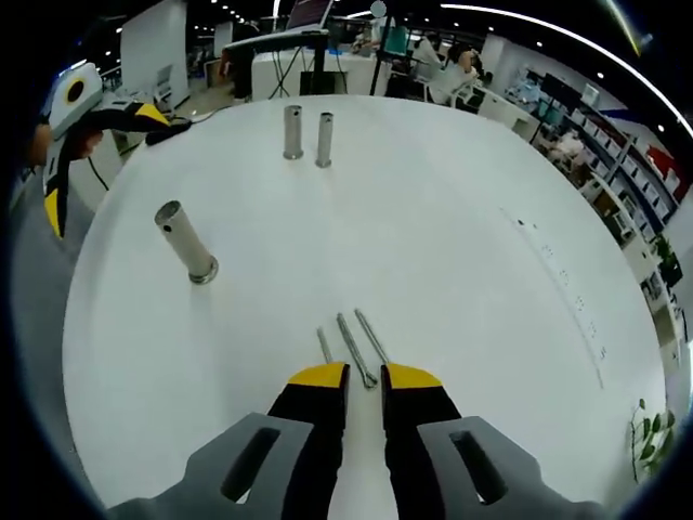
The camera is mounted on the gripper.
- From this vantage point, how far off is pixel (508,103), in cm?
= 194.8
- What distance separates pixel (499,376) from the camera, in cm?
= 13.2
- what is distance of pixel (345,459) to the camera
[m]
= 0.094
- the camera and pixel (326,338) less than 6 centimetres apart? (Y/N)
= N
